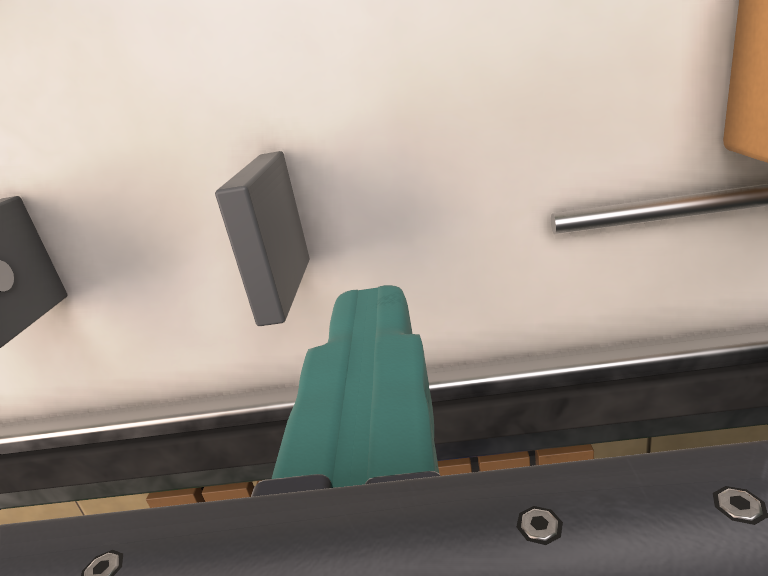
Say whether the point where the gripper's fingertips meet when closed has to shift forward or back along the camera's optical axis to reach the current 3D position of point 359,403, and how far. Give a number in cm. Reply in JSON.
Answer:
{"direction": "back", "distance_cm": 5.2}

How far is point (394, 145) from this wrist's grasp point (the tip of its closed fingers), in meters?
0.340

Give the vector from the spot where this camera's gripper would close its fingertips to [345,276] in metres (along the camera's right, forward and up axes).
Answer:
(-0.036, 0.368, 0.020)

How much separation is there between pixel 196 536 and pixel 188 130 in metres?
0.462

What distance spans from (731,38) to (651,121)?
0.083m

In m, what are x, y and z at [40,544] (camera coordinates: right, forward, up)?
(-0.043, 0.064, -0.032)

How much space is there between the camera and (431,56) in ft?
1.414

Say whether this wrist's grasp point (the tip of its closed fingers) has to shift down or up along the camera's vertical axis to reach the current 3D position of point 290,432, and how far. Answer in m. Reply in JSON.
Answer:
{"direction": "down", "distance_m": 0.018}

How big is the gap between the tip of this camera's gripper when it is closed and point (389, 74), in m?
0.344

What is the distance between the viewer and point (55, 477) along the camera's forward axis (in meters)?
0.582

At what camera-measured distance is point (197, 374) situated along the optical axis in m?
0.577

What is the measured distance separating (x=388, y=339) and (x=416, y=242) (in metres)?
0.390

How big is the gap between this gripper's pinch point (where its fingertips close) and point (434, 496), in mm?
93

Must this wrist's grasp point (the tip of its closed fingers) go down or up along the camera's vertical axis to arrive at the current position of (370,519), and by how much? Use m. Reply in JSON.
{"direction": "down", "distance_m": 0.018}

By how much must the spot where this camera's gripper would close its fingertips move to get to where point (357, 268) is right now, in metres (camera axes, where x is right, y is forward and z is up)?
(-0.024, 0.364, 0.028)

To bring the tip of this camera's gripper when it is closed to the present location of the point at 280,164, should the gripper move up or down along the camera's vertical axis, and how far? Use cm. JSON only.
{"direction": "up", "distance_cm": 11.7}

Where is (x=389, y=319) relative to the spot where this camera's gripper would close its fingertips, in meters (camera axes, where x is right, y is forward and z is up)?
(0.004, -0.024, 0.001)

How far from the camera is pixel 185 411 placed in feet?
1.858

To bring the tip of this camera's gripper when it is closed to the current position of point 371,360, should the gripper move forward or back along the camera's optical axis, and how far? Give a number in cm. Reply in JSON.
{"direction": "back", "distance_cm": 3.9}

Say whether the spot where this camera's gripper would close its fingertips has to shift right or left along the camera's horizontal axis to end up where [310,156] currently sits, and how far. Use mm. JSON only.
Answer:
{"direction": "left", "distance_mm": 65}
